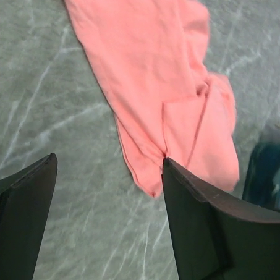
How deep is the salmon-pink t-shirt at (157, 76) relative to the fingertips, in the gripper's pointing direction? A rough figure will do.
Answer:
0.17 meters
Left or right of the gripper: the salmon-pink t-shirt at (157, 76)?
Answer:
right
